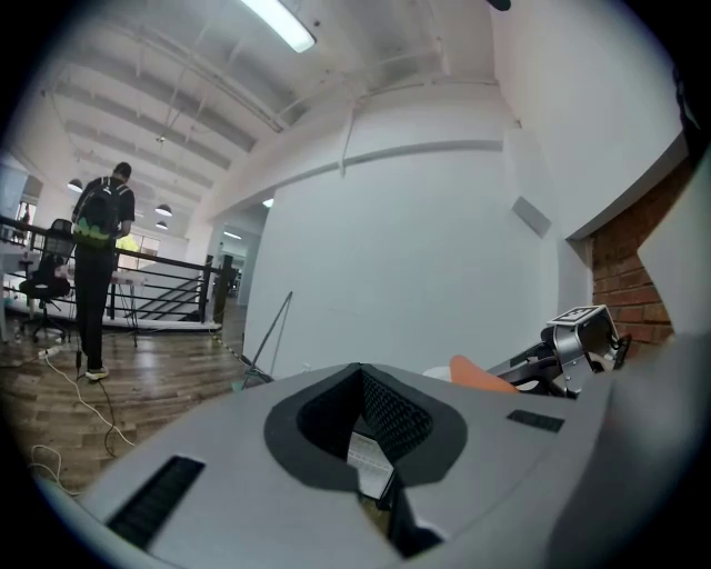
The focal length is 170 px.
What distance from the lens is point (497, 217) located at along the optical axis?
0.733 meters

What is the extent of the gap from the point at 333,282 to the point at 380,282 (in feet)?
1.120

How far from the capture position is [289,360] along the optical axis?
1.249 metres

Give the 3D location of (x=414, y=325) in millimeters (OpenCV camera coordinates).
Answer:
(309, 232, 865)

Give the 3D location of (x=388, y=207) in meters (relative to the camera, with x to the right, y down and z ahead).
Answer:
(0.204, -0.499, 1.052)

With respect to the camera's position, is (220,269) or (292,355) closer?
(292,355)

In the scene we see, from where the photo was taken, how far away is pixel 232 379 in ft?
3.965

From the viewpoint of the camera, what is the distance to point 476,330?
71.6 centimetres

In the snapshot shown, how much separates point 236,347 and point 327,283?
5.909 feet

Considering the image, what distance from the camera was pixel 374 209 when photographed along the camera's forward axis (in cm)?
109.7

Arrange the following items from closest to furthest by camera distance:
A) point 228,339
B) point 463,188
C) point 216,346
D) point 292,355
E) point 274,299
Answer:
point 463,188, point 292,355, point 274,299, point 216,346, point 228,339

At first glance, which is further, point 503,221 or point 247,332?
point 247,332

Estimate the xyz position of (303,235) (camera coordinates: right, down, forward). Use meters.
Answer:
(-0.465, -0.408, 1.386)

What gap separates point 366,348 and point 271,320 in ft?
3.126

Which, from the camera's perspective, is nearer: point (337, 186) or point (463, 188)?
point (463, 188)

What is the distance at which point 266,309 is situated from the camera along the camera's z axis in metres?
1.482

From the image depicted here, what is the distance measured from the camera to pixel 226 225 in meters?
3.838

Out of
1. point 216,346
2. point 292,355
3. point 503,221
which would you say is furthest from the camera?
point 216,346

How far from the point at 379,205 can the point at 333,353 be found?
41.63 inches

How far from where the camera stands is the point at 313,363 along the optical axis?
1.130 metres

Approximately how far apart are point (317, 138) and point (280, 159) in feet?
2.094

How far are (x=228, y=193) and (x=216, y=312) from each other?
240.1cm

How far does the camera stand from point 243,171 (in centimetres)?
253.2
